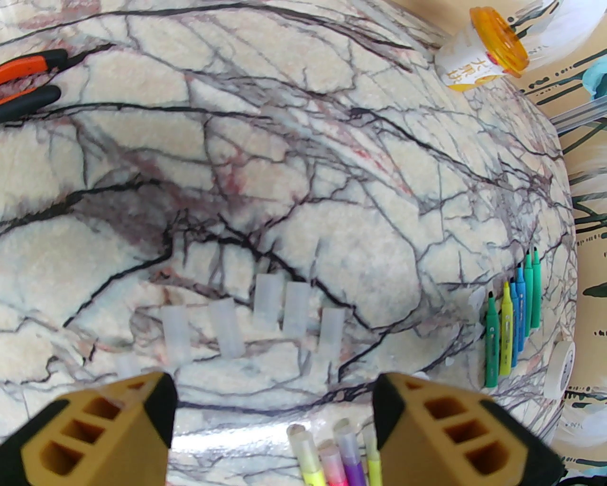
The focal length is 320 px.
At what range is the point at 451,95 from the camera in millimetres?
310

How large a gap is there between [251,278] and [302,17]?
0.244m

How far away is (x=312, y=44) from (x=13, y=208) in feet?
0.903

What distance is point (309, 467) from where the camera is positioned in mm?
183

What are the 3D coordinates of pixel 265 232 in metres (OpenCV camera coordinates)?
(-0.006, 0.000, 0.208)

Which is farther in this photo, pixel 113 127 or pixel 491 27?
pixel 491 27

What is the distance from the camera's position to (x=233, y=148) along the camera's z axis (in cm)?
20.8

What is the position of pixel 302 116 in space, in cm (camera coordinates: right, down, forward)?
(2.1, -9.0, 23.1)

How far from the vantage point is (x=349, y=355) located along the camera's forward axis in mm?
217

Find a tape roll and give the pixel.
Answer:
[558, 370]

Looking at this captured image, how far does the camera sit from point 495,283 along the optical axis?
0.291 m

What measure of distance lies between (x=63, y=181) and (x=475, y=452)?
0.772 ft

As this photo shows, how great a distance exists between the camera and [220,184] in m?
0.202

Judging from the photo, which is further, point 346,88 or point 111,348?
point 346,88

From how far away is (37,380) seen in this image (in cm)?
14.2

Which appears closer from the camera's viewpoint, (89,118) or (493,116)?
(89,118)

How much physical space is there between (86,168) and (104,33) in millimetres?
121

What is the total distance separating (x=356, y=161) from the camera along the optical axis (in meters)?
0.241
